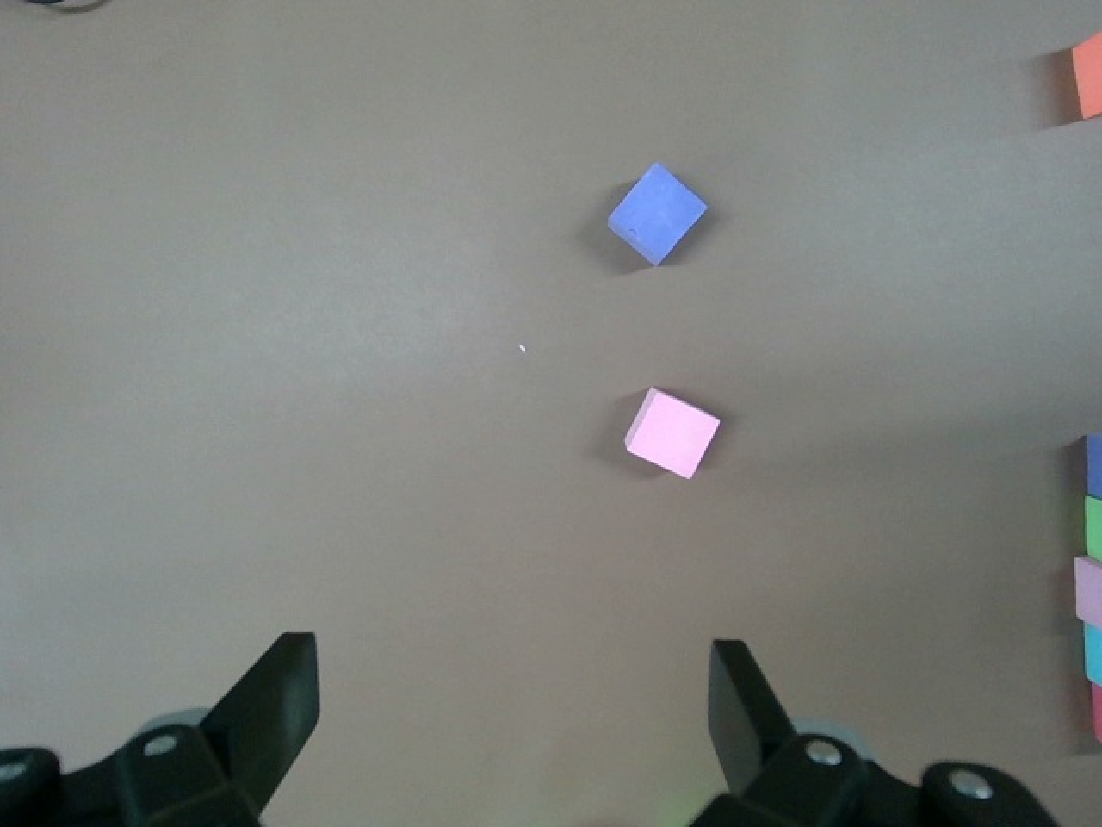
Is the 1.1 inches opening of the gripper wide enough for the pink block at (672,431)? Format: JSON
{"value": false}
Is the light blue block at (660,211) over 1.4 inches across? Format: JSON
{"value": true}
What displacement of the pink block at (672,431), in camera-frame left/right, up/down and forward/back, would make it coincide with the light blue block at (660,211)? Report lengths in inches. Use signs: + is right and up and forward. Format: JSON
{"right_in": -0.6, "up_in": 7.4, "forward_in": -1.0}
